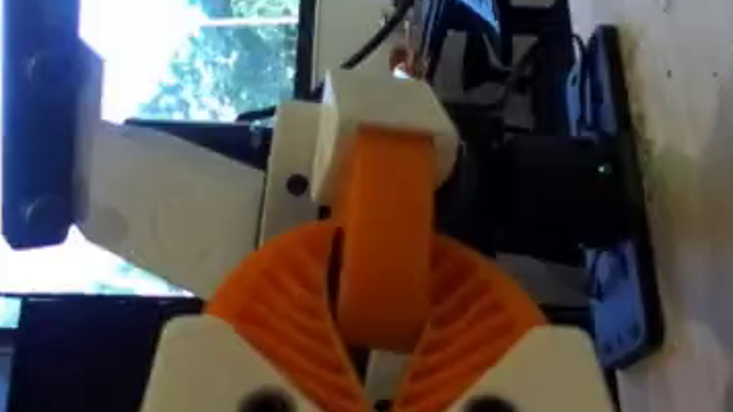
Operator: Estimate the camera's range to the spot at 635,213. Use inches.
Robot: 15.5
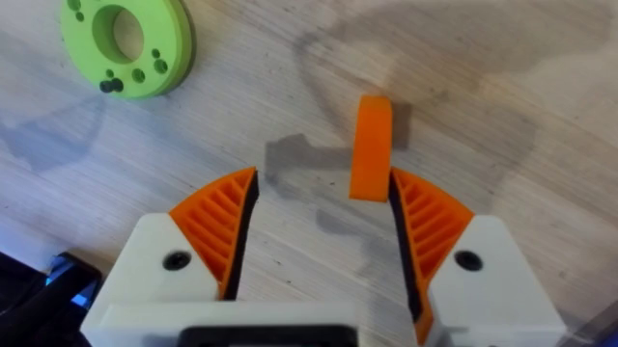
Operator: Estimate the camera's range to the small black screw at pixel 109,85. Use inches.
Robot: 9.5
